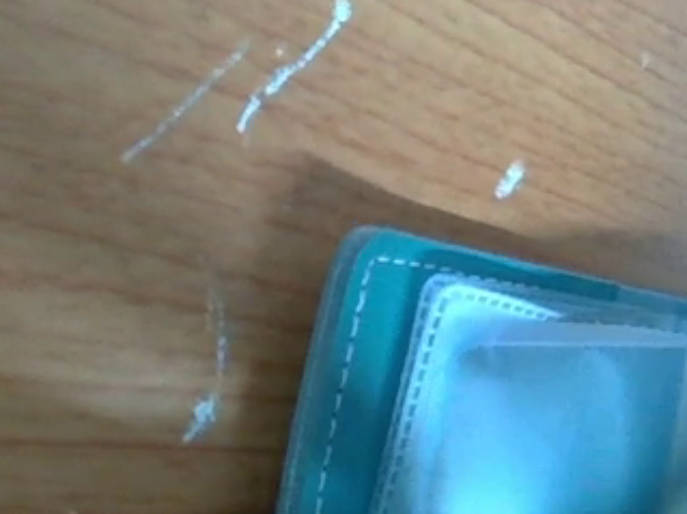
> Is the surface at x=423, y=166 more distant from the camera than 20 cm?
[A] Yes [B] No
B
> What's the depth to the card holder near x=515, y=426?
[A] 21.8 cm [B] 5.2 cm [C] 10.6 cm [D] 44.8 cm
C
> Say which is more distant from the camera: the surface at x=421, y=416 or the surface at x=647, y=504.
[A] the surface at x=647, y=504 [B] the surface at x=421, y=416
A
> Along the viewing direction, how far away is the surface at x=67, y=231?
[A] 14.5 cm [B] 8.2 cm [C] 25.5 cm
B
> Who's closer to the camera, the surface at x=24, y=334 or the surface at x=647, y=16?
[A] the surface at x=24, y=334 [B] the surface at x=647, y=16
A
